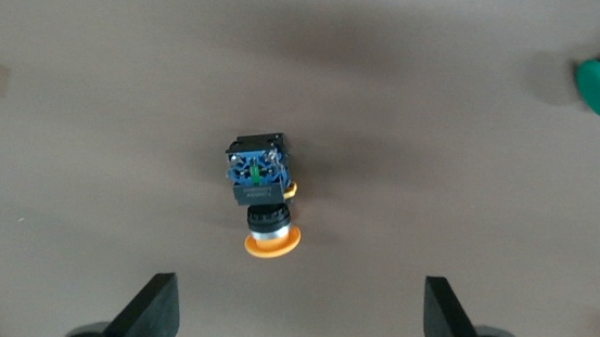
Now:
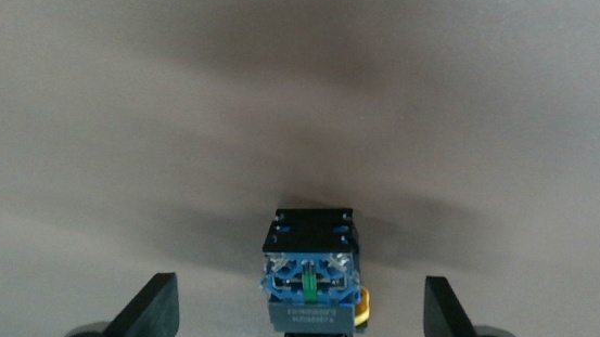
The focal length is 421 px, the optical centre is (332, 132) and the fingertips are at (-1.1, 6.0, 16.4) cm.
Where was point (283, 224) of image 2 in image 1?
[240, 141]
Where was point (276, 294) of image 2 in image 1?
[236, 180]
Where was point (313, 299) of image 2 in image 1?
[258, 181]
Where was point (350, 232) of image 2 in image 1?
[277, 142]
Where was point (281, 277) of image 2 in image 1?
[238, 169]
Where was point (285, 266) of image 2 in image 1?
[240, 161]
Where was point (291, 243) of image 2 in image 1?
[241, 147]
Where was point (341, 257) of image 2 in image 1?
[271, 154]
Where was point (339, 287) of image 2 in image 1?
[272, 173]
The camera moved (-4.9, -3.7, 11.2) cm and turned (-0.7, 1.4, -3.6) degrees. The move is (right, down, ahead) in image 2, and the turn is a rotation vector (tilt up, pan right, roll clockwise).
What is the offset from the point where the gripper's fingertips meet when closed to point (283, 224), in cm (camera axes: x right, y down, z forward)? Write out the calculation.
In image 1: (240, 141)
Lens distortion: small
Without the rotation = (240, 141) rotated by (0.7, -1.4, 3.6) degrees = (229, 130)
Parallax in y = 130 - 224 = -94 px
Pixels from centre = 130 - 132 = -2 px
Depth = (focal length * move down - pixels from centre * move ahead) / parallax = (421 * (-3.7) - (-2) * 11.2) / (-94) = (-1557.7 - (-22.4)) / (-94) = -1535.3 / (-94) = 16.3 cm
Right of the camera = (x - centre x) * depth / focal length = (283 - 332) * 16.3 / 421 = -1.9 cm
Down from the camera = (y - centre y) * depth / focal length = (224 - 132) * 16.3 / 421 = 3.6 cm
From the fingertips = (right, down, depth) - fingertips = (-1.9, 3.6, 16.3) - (-1.1, 6.0, 16.4) = (-0.8, -2.4, -0.1) cm
Between the fingers? no
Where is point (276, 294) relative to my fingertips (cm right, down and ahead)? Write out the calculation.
In image 1: (236, 180)
Lens distortion: small
Without the rotation = (236, 180) rotated by (0.7, -1.4, 3.6) degrees = (223, 169)
Parallax in y = 169 - 294 = -125 px
Pixels from centre = 169 - 132 = 37 px
Depth = (focal length * move down - pixels from centre * move ahead) / parallax = (421 * (-3.7) - 37 * 11.2) / (-125) = (-1557.7 - 414.4) / (-125) = -1972.1 / (-125) = 15.8 cm
Right of the camera = (x - centre x) * depth / focal length = (276 - 332) * 15.8 / 421 = -2.1 cm
Down from the camera = (y - centre y) * depth / focal length = (294 - 132) * 15.8 / 421 = 6.1 cm
From the fingertips = (right, down, depth) - fingertips = (-2.1, 6.1, 15.8) - (-1.1, 6.0, 16.4) = (-1.0, 0.1, -0.6) cm
Between the fingers? yes
